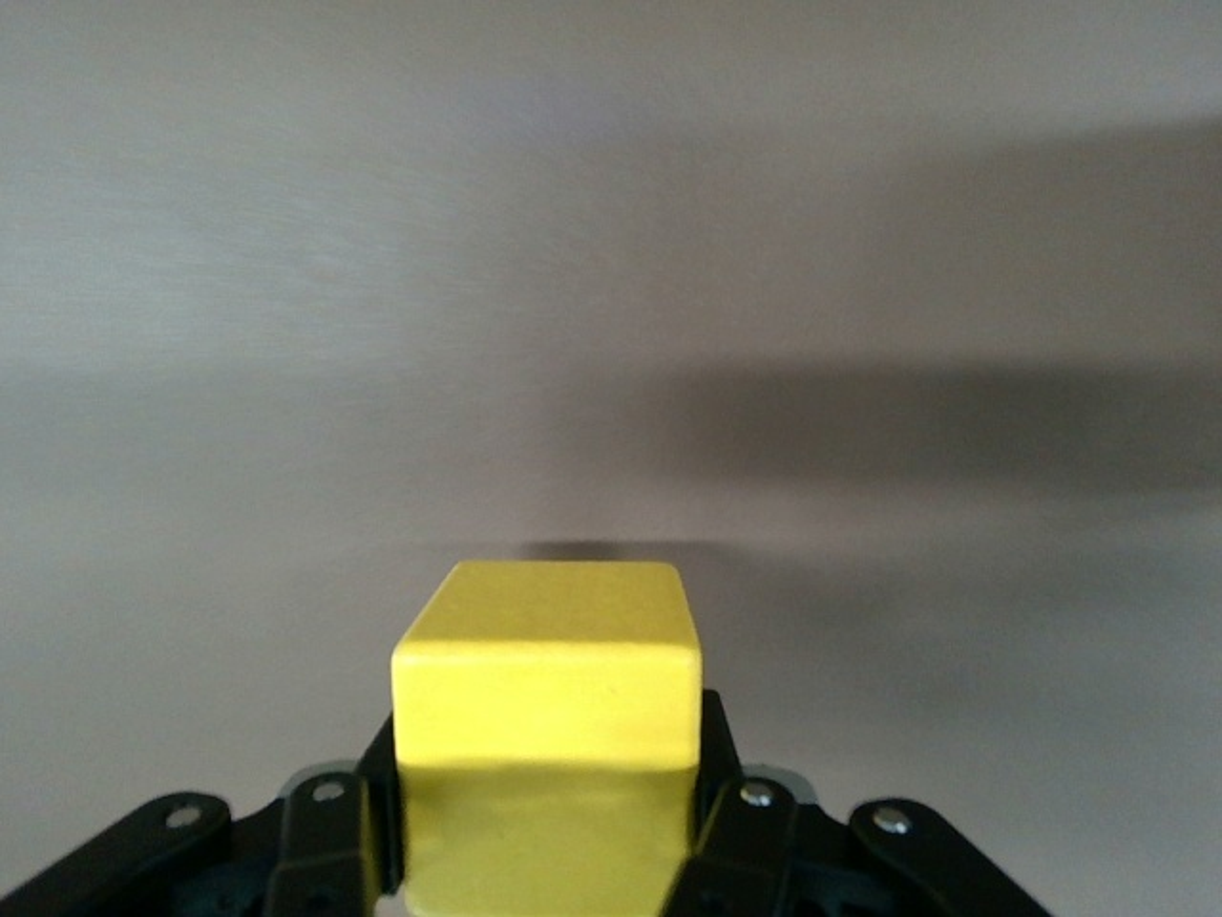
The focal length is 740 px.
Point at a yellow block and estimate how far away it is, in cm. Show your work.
Position in the image: (545, 677)
Opposite edges: (396, 739), (697, 739)
Apparent size = 697 - 396 = 301 px
Real size: about 5.1 cm
Distance = focal length * real size / apparent size = 740 * 5.1 / 301 = 12.5 cm
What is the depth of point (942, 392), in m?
0.194
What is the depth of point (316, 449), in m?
0.194
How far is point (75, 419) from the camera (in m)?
0.192
